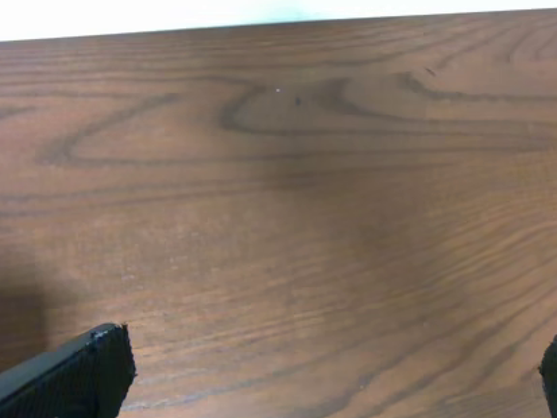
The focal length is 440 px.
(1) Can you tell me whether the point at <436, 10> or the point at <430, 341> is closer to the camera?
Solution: The point at <430, 341>.
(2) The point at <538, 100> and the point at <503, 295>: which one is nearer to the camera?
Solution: The point at <503, 295>.
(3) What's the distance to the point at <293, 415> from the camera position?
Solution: About 12.5 in.
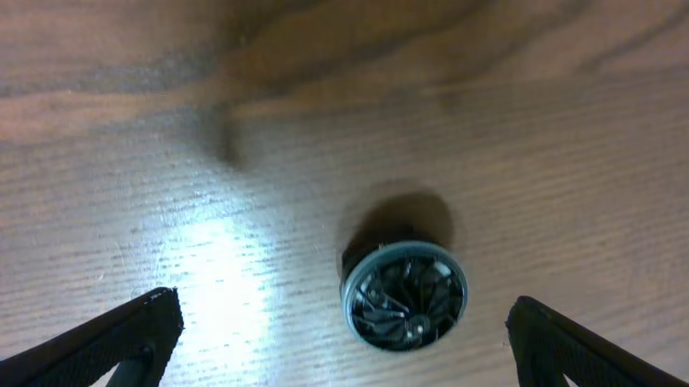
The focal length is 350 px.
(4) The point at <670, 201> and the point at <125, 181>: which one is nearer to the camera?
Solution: The point at <125, 181>.
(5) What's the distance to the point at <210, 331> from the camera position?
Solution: About 6.2 in.
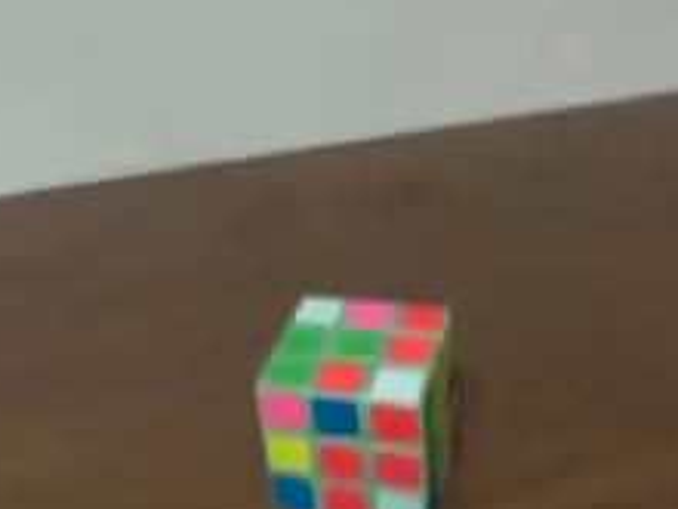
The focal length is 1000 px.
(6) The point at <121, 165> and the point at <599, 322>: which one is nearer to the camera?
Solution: The point at <599, 322>.
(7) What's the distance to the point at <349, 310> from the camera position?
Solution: About 14.3 in.
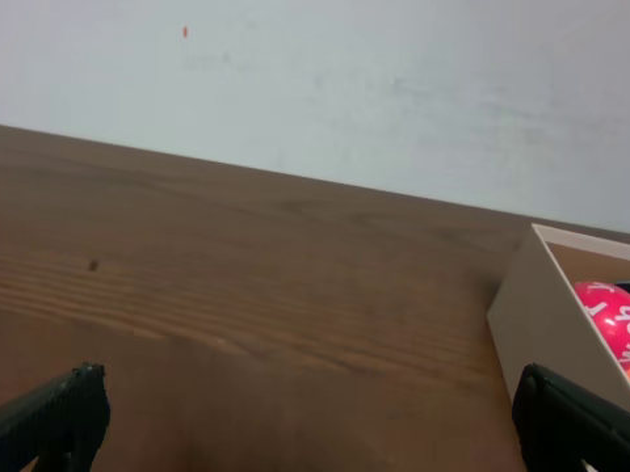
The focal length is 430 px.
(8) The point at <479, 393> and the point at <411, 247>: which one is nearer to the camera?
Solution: The point at <479, 393>.
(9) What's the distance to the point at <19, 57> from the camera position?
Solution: About 21.7 in.
